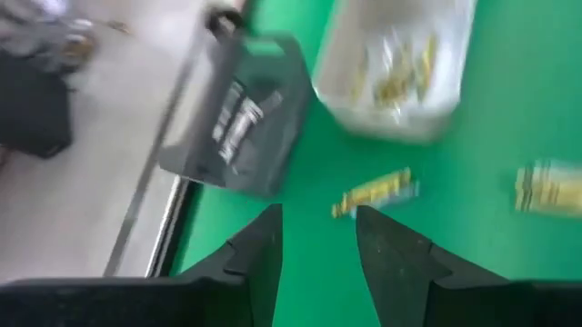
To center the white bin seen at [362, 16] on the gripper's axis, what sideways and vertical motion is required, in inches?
It's 3.1 inches to the right and 4.3 inches up in the gripper's frame.
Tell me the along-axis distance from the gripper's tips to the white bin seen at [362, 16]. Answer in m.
Approx. 0.335 metres.
